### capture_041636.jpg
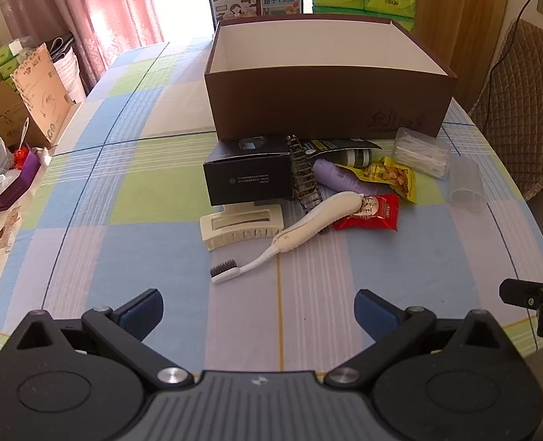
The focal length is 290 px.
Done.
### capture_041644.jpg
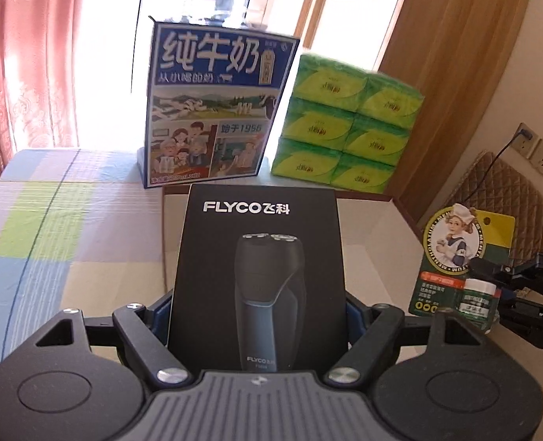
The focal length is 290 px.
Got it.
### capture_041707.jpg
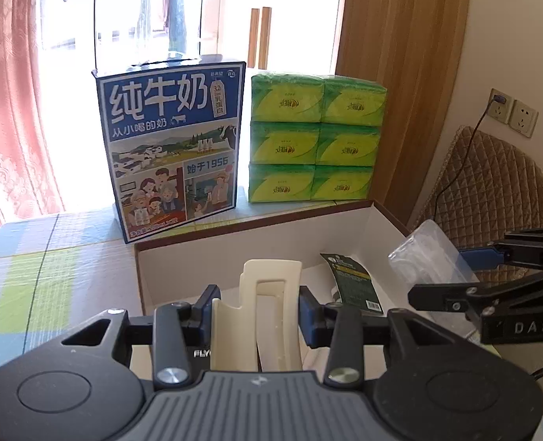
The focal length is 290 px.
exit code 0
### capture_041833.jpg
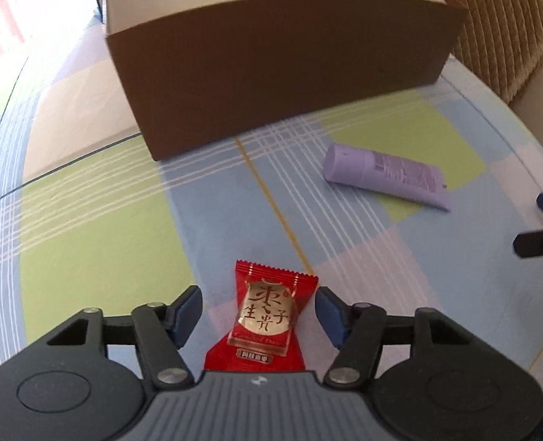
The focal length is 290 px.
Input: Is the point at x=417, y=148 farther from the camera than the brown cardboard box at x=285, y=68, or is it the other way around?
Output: point at x=417, y=148
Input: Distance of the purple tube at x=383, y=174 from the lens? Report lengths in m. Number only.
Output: 0.205
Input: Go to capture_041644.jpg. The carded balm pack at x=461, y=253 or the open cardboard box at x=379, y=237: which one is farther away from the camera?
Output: open cardboard box
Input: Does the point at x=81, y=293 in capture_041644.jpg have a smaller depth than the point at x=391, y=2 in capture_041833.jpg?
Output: Nope.
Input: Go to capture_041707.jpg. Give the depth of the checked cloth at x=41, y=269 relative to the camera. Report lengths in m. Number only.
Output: 0.380
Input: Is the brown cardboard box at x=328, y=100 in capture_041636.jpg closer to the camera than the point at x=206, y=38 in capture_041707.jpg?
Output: Yep.
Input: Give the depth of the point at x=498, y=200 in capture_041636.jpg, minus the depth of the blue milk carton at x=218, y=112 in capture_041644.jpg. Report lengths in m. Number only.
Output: -0.100
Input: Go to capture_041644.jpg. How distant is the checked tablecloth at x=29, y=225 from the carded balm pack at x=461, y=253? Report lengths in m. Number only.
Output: 0.580
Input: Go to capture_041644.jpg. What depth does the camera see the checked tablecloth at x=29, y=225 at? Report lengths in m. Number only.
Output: 0.340
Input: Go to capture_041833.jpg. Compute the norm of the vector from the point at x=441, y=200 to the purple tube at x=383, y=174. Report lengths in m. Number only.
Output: 0.061
